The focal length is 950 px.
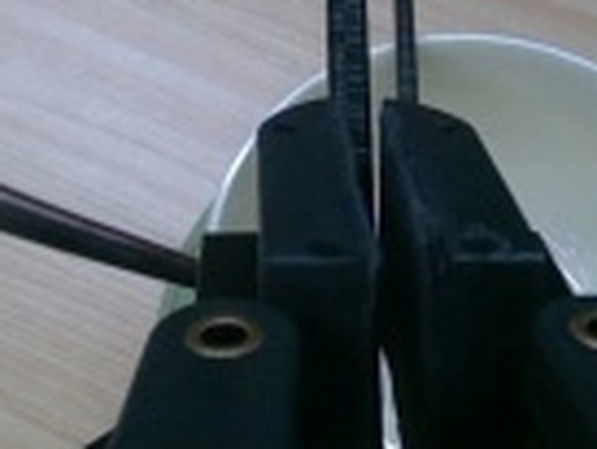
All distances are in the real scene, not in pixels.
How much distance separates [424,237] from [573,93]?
0.541ft

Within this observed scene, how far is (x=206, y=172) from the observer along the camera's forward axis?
0.292m

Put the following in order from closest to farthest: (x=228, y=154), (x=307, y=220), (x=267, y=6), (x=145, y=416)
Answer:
(x=145, y=416), (x=307, y=220), (x=228, y=154), (x=267, y=6)

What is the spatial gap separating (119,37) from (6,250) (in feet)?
0.267

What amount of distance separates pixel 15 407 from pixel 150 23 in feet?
0.429

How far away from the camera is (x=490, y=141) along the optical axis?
248mm

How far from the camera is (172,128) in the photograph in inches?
11.73

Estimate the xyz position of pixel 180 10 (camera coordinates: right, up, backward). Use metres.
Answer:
(-0.040, 0.073, -0.317)

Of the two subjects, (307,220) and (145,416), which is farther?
(307,220)

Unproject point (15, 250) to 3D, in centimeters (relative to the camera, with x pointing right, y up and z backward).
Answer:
(-8.4, -0.7, -28.1)

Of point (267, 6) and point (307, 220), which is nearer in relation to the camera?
point (307, 220)

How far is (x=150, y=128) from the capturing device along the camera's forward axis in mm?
298

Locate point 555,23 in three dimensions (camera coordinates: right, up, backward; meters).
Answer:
(0.087, 0.068, -0.317)

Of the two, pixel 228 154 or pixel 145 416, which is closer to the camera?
pixel 145 416

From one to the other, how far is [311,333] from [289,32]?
0.808ft

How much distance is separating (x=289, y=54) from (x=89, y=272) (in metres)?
0.096

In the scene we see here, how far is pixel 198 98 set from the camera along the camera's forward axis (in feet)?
0.992

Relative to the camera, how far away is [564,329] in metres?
0.072

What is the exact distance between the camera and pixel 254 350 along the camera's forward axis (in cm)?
6.9

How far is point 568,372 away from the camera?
67 millimetres

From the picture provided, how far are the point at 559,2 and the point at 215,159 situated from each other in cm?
13.1

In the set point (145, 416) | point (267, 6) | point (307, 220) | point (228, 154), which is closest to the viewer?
point (145, 416)

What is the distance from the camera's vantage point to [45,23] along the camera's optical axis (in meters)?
0.314
